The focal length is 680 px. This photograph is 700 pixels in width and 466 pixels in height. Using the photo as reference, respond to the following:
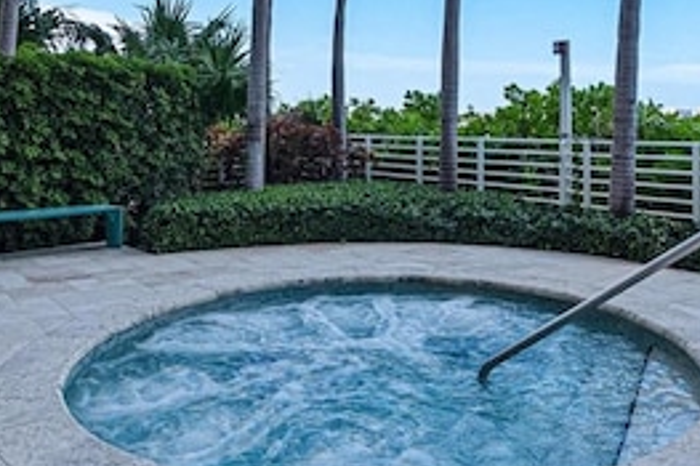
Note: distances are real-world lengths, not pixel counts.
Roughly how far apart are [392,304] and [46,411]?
134 inches

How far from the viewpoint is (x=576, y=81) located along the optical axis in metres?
9.18

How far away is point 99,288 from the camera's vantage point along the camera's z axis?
20.5 feet

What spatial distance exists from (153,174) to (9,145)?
1859mm

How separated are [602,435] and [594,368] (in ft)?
3.31

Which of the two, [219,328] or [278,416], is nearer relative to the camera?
[278,416]

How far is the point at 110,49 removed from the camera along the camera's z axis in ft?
41.8

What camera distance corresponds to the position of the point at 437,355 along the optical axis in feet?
17.4

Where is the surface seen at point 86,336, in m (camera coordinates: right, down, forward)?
(-1.76, 0.65, 4.80)

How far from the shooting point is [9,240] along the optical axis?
25.9 feet

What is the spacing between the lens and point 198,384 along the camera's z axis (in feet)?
15.3

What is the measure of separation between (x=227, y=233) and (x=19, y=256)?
7.29ft

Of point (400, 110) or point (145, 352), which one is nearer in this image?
point (145, 352)

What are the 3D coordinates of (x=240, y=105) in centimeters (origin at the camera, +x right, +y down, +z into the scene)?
(-196, -235, 1211)

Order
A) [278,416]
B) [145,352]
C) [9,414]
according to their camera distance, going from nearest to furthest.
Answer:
[9,414] → [278,416] → [145,352]

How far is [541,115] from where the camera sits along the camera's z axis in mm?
10082

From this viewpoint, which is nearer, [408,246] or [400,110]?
[408,246]

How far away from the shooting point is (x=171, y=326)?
558cm

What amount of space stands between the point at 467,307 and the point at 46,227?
4937 millimetres

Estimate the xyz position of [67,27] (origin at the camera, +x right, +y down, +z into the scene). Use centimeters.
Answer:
(-535, -393, 1262)

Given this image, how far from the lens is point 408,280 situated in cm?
683

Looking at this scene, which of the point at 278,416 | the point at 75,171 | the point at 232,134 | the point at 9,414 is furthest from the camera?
the point at 232,134

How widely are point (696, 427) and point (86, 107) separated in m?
7.03
